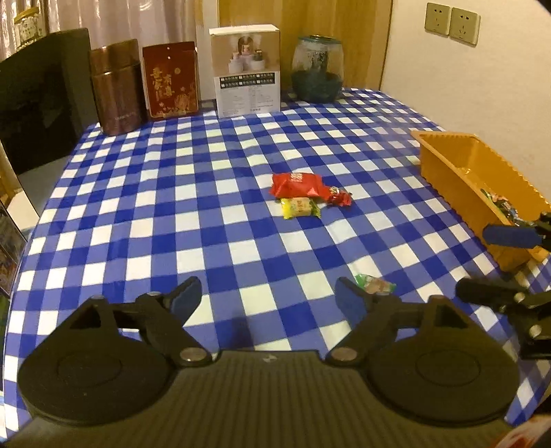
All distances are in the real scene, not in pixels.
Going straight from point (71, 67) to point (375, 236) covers 0.82 metres.
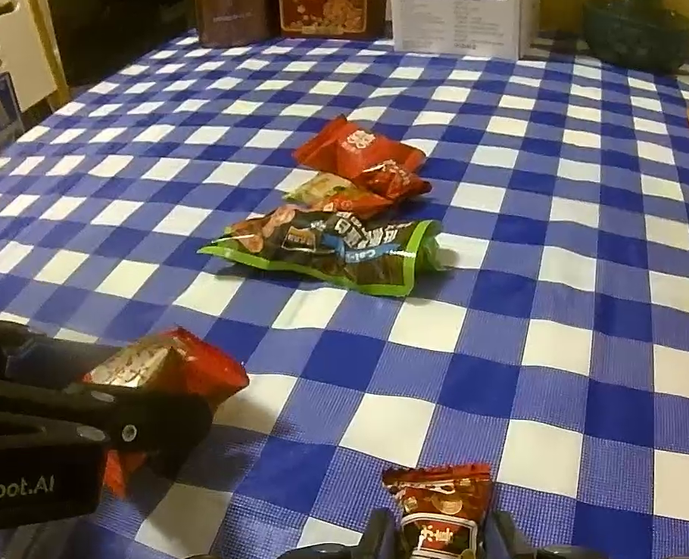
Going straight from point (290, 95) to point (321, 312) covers 0.30 metres.
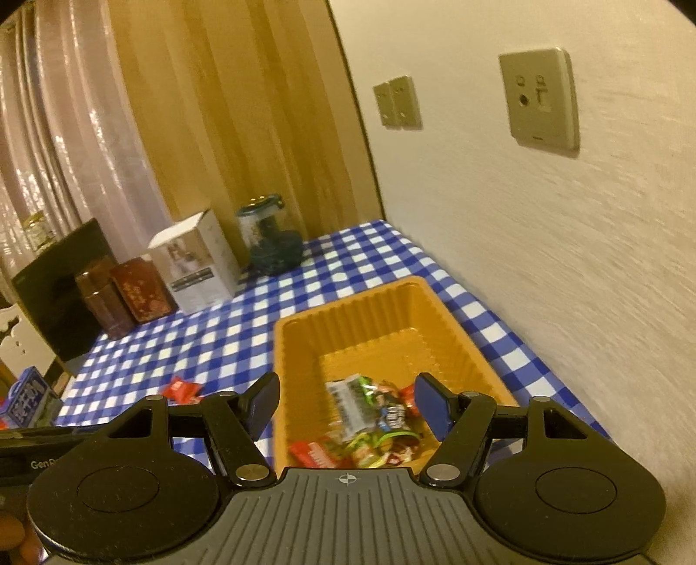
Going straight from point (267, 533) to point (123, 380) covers 0.67 metres.
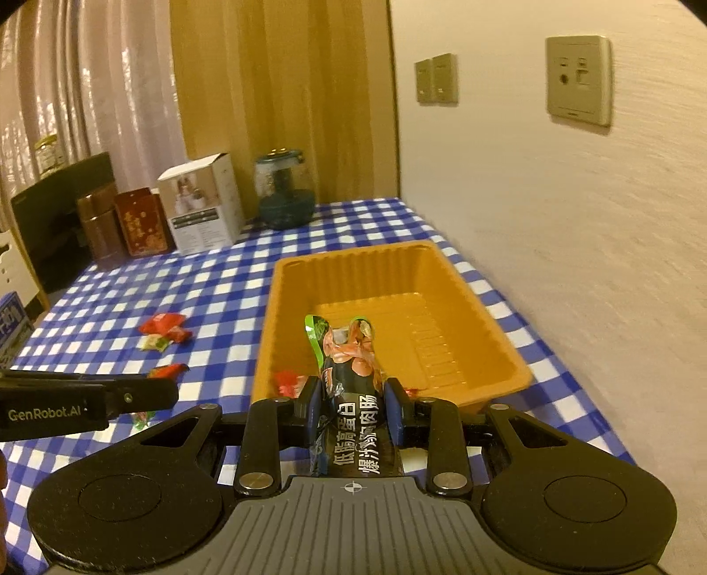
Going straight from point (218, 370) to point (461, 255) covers 0.42 metres.
